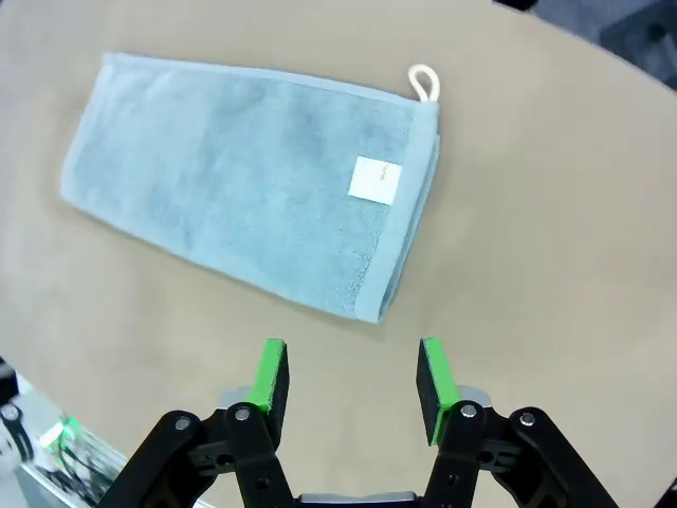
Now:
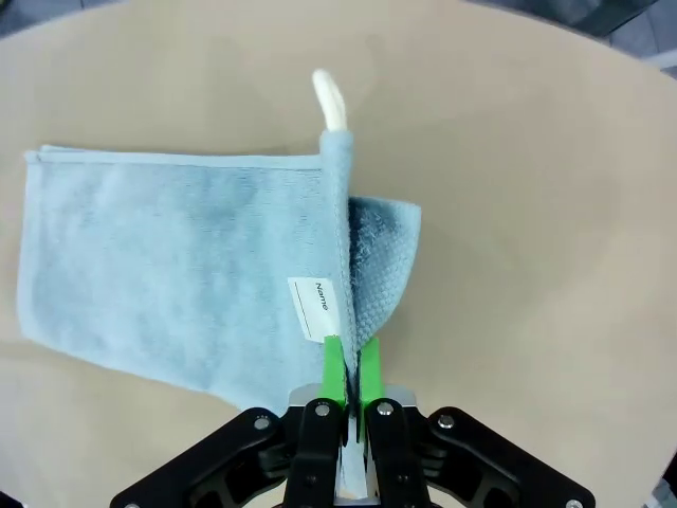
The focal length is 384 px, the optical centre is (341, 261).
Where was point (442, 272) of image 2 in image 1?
[457, 226]
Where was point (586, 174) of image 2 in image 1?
[604, 176]
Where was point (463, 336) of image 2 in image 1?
[464, 291]
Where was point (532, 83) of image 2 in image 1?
[567, 87]
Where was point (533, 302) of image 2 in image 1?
[535, 279]
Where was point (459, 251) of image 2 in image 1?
[476, 211]
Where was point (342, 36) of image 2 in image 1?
[415, 19]
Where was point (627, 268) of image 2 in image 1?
[632, 277]
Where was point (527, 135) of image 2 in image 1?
[554, 129]
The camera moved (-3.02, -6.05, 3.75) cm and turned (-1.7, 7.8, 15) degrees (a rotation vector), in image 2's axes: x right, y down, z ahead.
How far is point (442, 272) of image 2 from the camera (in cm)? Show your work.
Same point in image 1: (457, 226)
Lens distortion: small
Corrected for the turn = (457, 226) rotated by (1.7, -7.8, -15) degrees = (389, 194)
Parallax in y = 194 - 272 = -78 px
Pixels from centre = 194 - 261 = -67 px
Depth = (focal length * move down - pixels from centre * move ahead) / parallax = (384 * (-6.05) - (-67) * 3.75) / (-78) = (-2323.2 - (-251.25)) / (-78) = -2071.95 / (-78) = 26.6 cm
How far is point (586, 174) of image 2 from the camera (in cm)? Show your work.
Same point in image 1: (604, 176)
Lens distortion: too large to triangulate
Estimated depth ≈ 23.9 cm
